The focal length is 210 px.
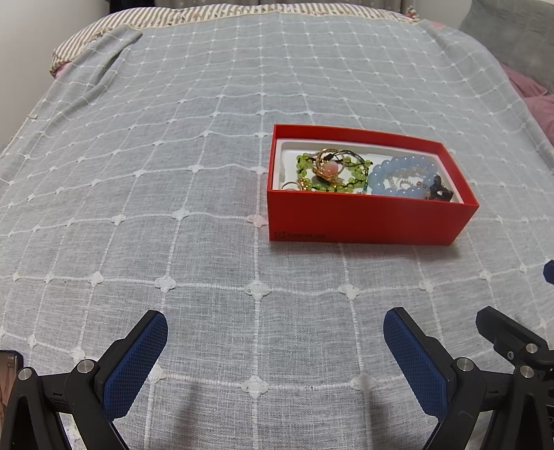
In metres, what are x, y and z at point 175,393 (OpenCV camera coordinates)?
(-0.057, 0.091, 0.111)

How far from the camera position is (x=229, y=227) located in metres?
0.20

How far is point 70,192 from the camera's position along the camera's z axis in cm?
23.7

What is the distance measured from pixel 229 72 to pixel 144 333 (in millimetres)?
506

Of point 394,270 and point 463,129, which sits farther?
point 463,129

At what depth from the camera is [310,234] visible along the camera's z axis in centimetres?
18.7

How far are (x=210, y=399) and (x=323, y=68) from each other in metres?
0.58

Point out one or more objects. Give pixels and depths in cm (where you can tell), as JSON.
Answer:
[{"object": "red box", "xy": [364, 221], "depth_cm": 17.4}, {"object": "pale blue bead bracelet", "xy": [398, 176]}, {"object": "black pendant", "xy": [439, 190], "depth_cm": 17.2}, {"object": "green bead bracelet", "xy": [311, 172]}, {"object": "bedspread", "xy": [172, 172], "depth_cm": 24.0}]

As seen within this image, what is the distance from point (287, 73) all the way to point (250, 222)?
1.242ft

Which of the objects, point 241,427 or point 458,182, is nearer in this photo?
point 241,427

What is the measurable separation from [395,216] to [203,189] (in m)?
0.17

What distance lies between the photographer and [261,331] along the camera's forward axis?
0.14 metres

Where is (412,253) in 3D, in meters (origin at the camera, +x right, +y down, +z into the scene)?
(0.112, 0.018, 0.184)

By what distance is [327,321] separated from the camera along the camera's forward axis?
0.498 feet

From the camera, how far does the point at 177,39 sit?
19.82 inches

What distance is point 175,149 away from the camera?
0.874 ft

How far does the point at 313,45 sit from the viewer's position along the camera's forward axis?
486 mm

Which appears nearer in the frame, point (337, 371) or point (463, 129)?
point (337, 371)
